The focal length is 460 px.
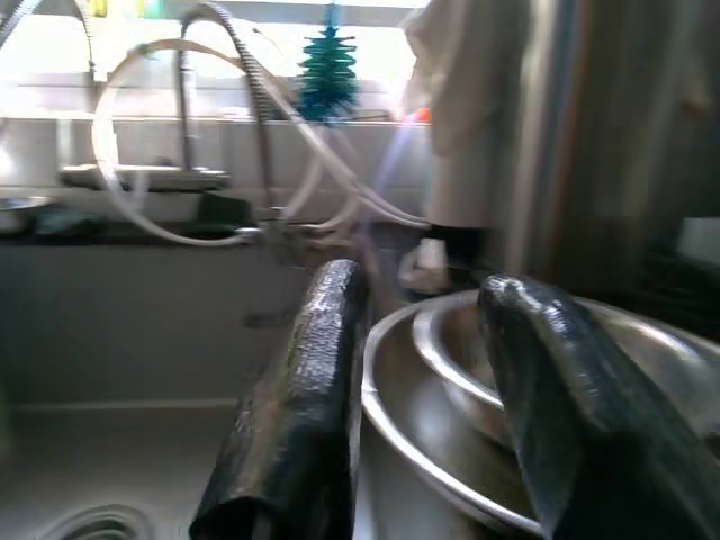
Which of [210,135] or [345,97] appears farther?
[210,135]

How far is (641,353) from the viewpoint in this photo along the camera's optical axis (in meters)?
0.217

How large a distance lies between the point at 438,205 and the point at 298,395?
1.376 feet

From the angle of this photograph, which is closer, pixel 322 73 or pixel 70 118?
pixel 322 73

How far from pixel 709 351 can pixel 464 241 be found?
0.260m

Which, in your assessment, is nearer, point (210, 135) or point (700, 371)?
point (700, 371)

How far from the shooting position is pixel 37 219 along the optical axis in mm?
504

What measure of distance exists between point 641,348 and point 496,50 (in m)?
0.290

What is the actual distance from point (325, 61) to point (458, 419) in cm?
32.1

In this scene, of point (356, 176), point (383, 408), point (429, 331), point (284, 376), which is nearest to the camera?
point (284, 376)

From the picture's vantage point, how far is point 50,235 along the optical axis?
492mm

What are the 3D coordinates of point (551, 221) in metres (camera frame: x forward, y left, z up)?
(0.340, -0.146, 0.035)

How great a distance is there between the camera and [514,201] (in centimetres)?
36.1

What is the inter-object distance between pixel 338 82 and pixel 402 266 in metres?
0.174

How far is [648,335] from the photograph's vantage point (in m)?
0.221

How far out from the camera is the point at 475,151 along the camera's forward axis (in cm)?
42.2

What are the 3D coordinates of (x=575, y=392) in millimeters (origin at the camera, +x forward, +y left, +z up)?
(60, -29, -17)

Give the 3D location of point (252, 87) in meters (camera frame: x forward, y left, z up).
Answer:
(0.389, 0.094, 0.157)

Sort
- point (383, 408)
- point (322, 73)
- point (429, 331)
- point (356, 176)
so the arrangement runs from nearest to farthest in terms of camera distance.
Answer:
1. point (383, 408)
2. point (429, 331)
3. point (322, 73)
4. point (356, 176)

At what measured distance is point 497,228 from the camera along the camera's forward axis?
395 millimetres

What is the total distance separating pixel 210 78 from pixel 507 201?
1.253 feet

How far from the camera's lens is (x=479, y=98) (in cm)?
40.6

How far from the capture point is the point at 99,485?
45.6 cm
